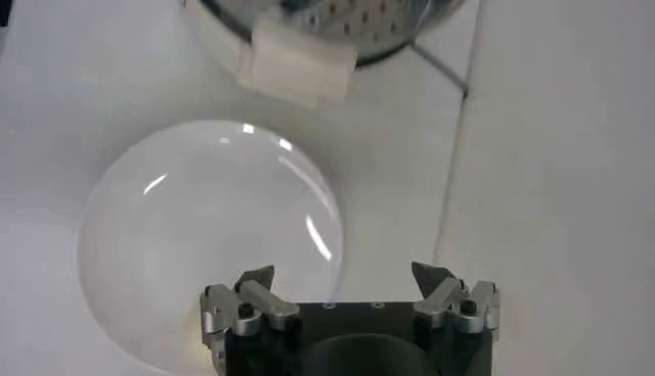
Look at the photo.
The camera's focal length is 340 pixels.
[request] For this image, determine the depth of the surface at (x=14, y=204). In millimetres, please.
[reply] 365
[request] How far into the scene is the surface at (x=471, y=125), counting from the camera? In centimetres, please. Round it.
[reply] 54
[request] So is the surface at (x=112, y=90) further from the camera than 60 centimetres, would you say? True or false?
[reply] False.
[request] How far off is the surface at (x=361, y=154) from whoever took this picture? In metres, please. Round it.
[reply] 0.50
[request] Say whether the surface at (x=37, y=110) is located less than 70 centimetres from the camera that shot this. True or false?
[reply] True.
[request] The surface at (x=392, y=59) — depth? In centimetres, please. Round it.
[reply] 51
